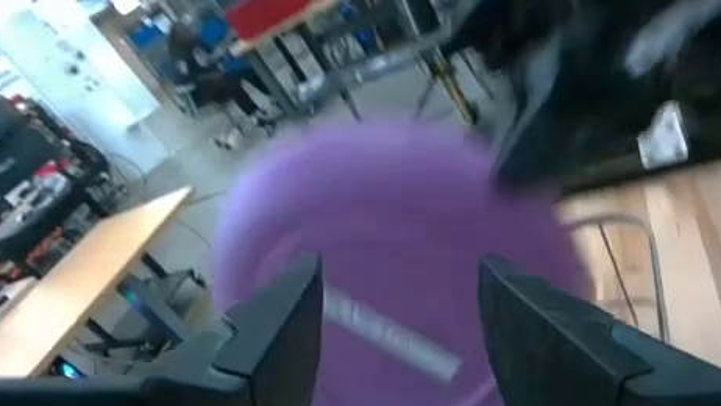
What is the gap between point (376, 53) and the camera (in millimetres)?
3691

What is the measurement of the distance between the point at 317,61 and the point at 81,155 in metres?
1.796

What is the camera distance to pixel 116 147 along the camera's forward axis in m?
4.998

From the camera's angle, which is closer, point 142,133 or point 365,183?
point 365,183

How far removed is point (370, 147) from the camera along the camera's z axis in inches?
8.27

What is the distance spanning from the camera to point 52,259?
2.347m

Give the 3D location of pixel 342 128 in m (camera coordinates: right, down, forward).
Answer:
(-0.008, -0.032, 0.219)

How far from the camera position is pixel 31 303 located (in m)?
1.884

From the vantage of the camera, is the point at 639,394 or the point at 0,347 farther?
the point at 0,347

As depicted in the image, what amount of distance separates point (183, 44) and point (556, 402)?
5.390 metres

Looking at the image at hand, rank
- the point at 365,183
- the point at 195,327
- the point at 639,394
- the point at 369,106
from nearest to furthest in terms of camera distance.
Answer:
the point at 639,394
the point at 365,183
the point at 195,327
the point at 369,106

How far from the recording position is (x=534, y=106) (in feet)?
0.727

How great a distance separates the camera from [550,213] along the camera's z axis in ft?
0.696

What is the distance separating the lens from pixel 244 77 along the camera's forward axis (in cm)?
480.0

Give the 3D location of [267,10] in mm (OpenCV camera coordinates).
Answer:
(-526, -1093, 2820)

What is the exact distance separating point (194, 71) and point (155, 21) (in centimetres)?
62.7

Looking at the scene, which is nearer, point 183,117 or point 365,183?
point 365,183

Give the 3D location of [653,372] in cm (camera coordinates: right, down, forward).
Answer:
(3.4, 2.0, 6.0)

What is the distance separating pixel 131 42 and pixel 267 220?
5573 millimetres

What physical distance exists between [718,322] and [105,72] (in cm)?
559.6

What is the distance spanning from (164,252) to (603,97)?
3882 mm

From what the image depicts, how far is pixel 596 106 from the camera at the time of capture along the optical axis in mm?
222

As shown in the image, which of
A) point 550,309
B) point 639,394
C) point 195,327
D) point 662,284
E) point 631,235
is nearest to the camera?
point 639,394
